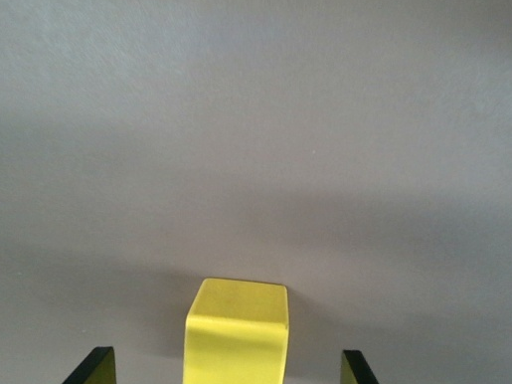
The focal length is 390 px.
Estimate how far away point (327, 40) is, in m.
0.197
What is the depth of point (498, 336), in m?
0.232
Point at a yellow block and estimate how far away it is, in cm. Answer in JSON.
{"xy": [238, 321], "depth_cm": 18.4}
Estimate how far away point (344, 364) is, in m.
0.139
